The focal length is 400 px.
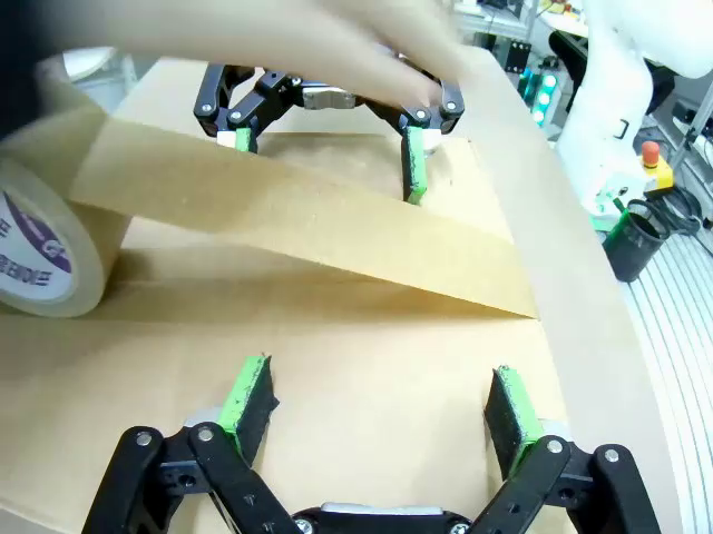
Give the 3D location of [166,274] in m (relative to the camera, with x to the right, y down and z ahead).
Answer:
(-0.093, 0.001, 0.183)

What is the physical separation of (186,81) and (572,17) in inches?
61.85

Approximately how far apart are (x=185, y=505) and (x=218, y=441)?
47 mm

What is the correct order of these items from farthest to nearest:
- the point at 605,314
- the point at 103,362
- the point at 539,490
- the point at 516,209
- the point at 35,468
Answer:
the point at 516,209 > the point at 605,314 > the point at 103,362 > the point at 35,468 > the point at 539,490

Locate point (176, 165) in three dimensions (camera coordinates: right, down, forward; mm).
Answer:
(-67, -40, 137)

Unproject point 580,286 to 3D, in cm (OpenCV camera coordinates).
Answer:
(20.5, 1.2, 33.2)

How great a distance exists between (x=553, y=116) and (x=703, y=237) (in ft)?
4.863

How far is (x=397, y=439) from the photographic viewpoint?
0.142 metres

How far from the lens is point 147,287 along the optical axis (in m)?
0.178

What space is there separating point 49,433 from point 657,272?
2.418 ft

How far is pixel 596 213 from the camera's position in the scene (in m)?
0.556

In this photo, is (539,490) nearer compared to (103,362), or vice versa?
(539,490)

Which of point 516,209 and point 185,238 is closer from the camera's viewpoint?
point 185,238

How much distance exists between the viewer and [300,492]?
123mm

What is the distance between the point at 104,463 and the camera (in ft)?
0.384

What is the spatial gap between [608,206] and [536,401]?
0.539 metres

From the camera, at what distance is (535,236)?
1.191ft

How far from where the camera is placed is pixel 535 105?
5.725ft

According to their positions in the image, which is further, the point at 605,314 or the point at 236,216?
the point at 605,314

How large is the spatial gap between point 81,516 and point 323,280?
14.4 cm

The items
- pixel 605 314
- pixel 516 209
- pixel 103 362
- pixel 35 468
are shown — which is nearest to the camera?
pixel 35 468

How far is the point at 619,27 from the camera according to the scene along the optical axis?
388mm

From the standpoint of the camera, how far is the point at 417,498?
5.06 inches
